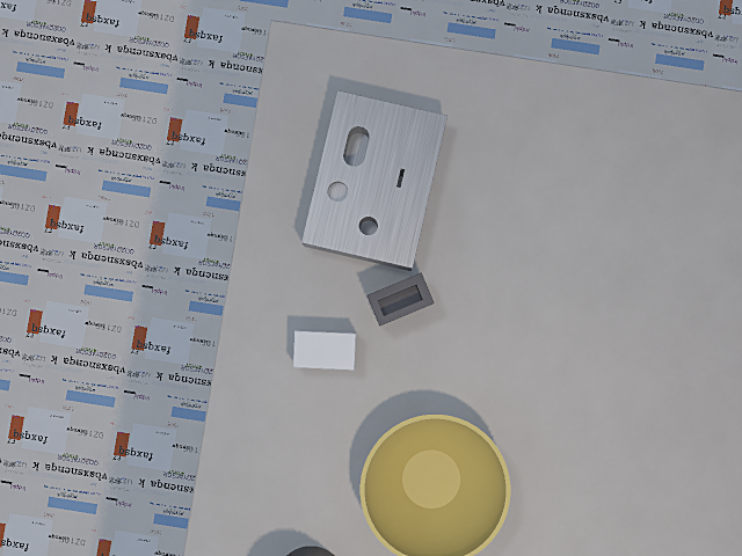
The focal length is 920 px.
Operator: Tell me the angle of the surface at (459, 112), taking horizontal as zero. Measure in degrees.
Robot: 0°
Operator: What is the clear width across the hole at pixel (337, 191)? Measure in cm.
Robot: 2.2 cm
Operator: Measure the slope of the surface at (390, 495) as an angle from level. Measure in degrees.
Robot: 48°
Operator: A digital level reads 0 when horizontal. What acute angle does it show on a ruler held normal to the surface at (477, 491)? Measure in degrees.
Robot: 41°
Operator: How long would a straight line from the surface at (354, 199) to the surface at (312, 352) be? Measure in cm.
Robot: 17.0 cm
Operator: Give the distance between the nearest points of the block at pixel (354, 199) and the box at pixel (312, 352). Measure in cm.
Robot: 8.1 cm
